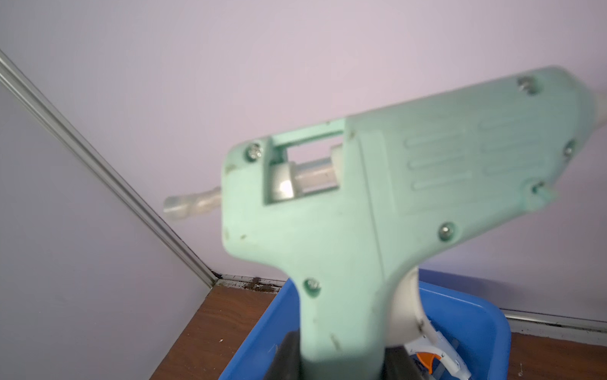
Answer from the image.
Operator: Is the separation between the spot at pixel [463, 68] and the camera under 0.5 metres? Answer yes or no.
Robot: Yes
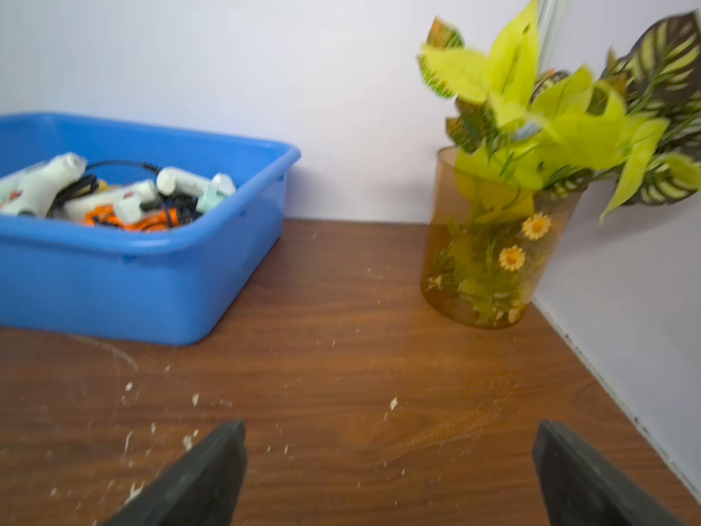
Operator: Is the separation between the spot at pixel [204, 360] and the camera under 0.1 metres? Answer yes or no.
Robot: No
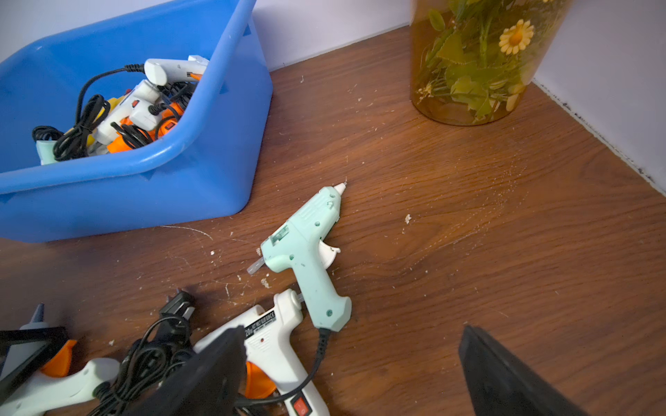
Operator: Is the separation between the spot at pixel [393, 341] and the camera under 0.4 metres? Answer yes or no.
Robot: Yes
